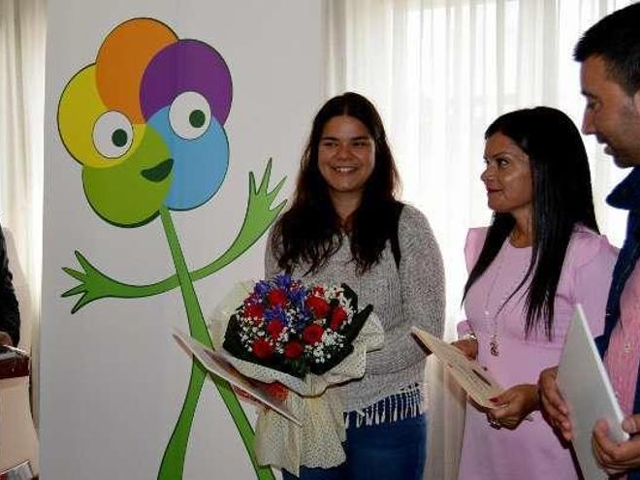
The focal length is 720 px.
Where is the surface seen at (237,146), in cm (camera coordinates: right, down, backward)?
(-33, -37, -282)

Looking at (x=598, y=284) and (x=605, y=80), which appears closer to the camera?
(x=605, y=80)

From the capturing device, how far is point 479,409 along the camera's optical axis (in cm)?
194

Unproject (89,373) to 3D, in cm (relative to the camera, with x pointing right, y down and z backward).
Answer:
(-97, 57, -301)

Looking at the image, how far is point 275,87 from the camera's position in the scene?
2776mm

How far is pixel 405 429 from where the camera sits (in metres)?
2.09

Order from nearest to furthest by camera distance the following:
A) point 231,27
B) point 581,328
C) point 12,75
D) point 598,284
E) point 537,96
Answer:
1. point 581,328
2. point 598,284
3. point 231,27
4. point 537,96
5. point 12,75

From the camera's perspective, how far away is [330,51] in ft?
12.9

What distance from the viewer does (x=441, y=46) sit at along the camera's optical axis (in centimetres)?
372

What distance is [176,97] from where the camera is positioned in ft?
9.42

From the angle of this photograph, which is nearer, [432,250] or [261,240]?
[432,250]

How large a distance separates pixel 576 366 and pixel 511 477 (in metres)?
0.72

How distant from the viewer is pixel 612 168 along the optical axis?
3.47 metres

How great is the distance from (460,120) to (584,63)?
90.3 inches

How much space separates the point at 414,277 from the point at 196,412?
1.26m

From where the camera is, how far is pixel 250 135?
9.21 feet

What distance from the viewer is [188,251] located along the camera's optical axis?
2.89 m

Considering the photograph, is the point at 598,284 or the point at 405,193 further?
the point at 405,193

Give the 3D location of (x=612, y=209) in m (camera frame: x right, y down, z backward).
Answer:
(1.40, -0.14, -3.48)

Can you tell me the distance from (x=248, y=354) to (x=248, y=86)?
1316mm

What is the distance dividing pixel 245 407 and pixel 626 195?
1767mm

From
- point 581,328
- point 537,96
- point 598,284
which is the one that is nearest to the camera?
point 581,328

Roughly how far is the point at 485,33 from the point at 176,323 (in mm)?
2095
